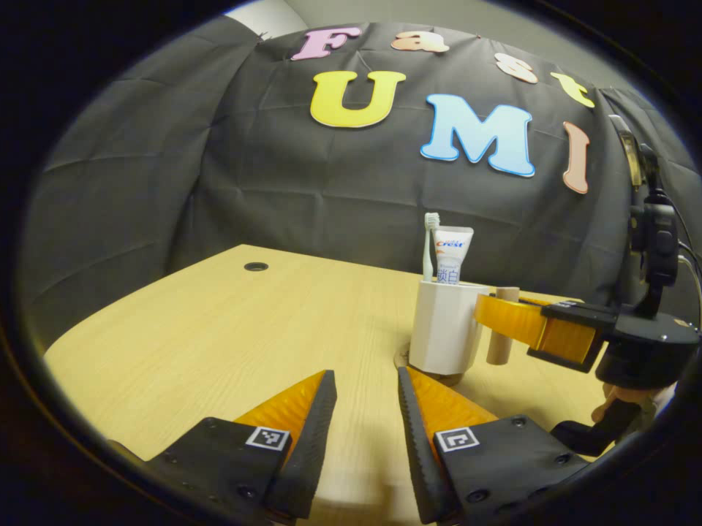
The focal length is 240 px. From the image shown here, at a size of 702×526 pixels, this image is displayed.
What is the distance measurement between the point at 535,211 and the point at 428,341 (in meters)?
0.729

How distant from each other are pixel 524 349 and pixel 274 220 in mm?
887

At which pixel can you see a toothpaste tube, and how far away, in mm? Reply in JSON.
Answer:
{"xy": [452, 256], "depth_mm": 243}

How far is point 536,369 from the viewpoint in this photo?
25.9cm

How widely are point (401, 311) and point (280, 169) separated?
72.3 centimetres

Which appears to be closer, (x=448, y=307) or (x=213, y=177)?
(x=448, y=307)

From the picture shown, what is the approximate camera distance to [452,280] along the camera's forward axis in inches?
9.67

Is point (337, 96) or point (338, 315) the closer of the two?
point (338, 315)

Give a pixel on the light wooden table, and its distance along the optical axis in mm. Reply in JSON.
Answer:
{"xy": [231, 343], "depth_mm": 288}

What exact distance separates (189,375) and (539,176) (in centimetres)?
105.8

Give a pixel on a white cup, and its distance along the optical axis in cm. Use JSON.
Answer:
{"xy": [442, 329], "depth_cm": 23.1}

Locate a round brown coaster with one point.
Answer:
(404, 360)

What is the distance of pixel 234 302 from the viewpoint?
403 mm

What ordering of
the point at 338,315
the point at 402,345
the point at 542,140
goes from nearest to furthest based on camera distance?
the point at 402,345
the point at 338,315
the point at 542,140

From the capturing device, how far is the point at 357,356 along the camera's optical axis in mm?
303

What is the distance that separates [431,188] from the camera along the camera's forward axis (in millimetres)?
719

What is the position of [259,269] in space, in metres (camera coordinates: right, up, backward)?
(-0.237, -0.020, -0.577)

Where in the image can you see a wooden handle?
(502, 340)

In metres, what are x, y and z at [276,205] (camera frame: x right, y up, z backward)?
(-0.283, 0.246, -0.832)

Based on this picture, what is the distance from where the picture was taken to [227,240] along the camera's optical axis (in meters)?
0.894

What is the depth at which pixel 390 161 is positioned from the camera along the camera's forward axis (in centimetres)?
73.7

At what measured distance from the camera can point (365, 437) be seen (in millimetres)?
168
